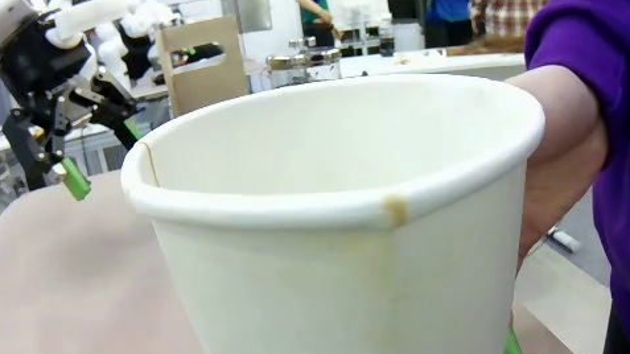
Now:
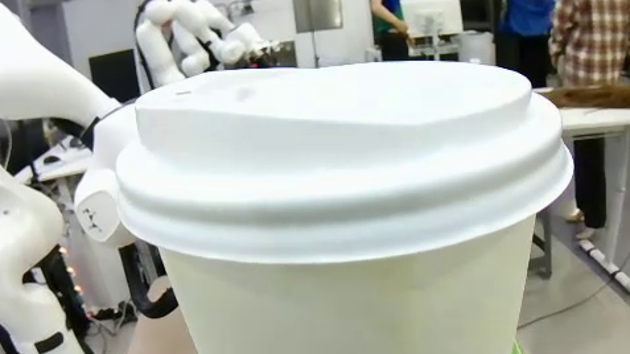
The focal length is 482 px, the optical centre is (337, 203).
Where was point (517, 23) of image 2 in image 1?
[443, 9]
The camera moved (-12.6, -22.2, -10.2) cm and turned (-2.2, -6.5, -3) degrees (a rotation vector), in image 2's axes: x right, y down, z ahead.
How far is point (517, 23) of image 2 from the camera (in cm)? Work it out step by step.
In image 1: (443, 9)
Lens distortion: too large to triangulate
Depth: about 408.1 cm
